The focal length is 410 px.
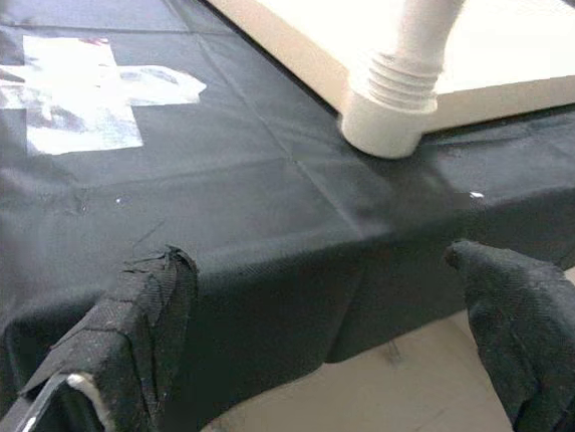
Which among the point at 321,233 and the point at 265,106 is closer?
the point at 321,233

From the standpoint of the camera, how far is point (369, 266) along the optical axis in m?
0.213

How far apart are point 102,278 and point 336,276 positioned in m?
0.106

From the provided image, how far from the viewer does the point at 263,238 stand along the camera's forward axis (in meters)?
0.189

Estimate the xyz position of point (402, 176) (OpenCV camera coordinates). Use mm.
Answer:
(71, -24, 251)

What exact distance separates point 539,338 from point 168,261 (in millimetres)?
74

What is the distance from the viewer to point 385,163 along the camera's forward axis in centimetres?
25.9

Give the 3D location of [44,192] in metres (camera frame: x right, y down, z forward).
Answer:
(-0.111, -0.011, 0.188)

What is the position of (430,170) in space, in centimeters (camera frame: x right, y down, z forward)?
(9.3, -3.0, 26.2)

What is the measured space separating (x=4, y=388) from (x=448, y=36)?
0.267 meters

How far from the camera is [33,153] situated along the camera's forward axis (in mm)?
207

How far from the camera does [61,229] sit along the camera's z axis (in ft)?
0.569

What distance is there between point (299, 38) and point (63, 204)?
0.742 feet

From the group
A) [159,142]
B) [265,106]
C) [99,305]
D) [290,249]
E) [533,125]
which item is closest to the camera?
[99,305]

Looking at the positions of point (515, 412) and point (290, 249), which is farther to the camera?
point (290, 249)

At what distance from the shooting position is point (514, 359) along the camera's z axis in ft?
0.246

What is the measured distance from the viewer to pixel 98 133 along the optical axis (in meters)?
0.228

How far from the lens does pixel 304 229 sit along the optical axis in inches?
7.81

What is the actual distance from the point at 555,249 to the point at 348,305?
8.01 inches

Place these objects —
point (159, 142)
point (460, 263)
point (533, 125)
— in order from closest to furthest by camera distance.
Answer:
point (460, 263)
point (159, 142)
point (533, 125)

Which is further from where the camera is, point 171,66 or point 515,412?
point 171,66

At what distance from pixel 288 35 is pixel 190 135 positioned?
0.495 ft

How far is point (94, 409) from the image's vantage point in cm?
6.0
